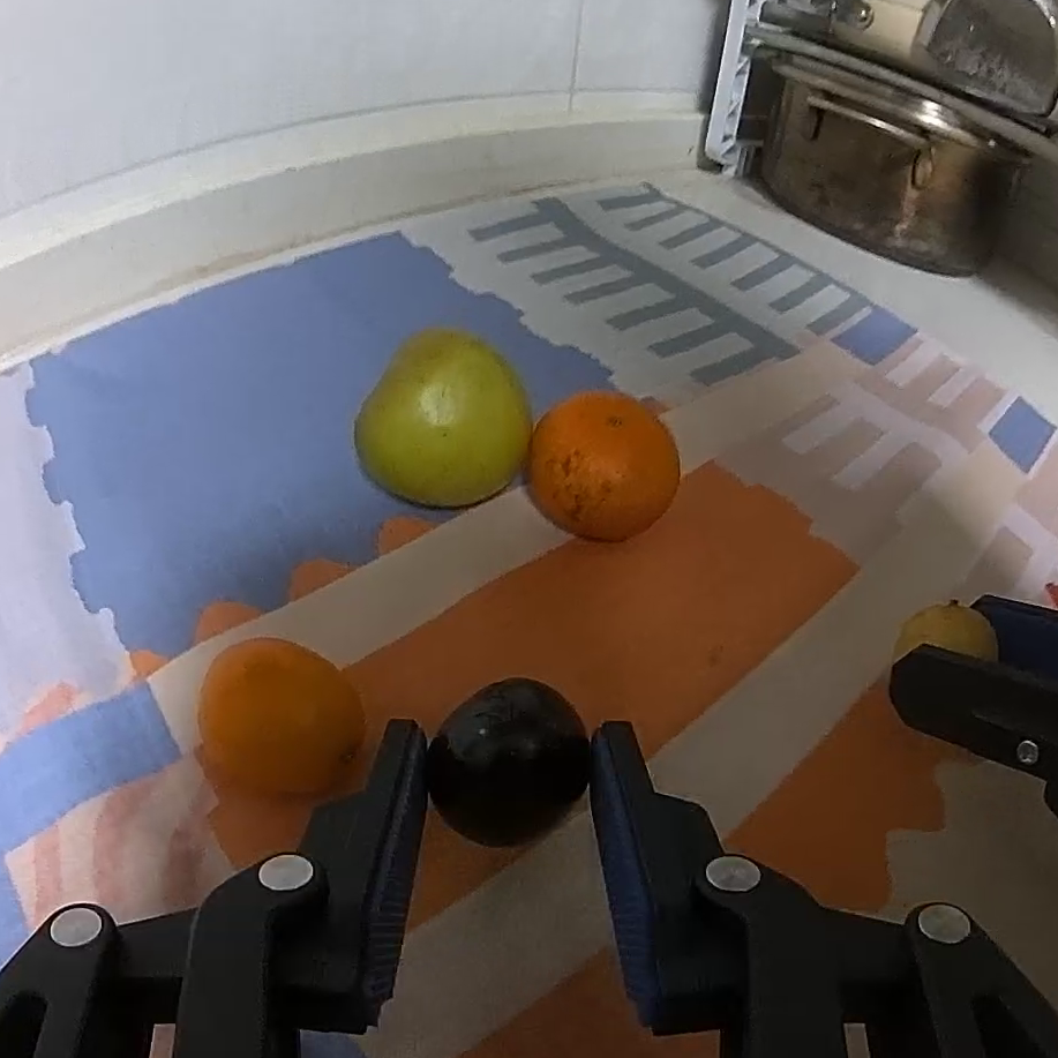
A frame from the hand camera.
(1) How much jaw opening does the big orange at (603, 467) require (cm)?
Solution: 4.2 cm
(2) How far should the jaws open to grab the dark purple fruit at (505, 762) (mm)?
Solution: 29 mm
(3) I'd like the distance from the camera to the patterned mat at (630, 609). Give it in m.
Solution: 0.180 m
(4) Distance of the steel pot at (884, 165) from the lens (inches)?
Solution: 13.5 in
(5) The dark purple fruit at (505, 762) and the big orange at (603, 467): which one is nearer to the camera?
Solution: The dark purple fruit
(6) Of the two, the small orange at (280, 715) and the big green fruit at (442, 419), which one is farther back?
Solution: The big green fruit
